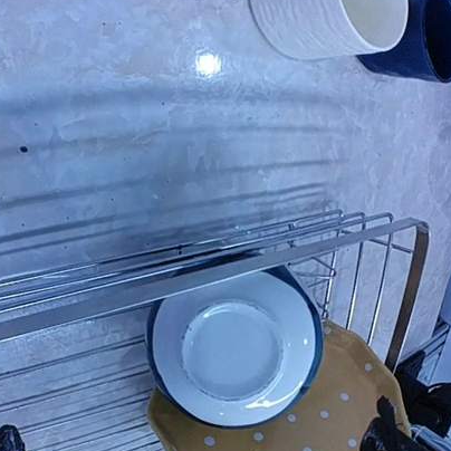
Suppose the planner mirrors the frame horizontally. Which side, right or left, holds the navy mug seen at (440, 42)?
Answer:
left
If the robot turned its wrist camera as little as possible so that the navy mug just slipped out of view, would it turn left or right?
Answer:
left
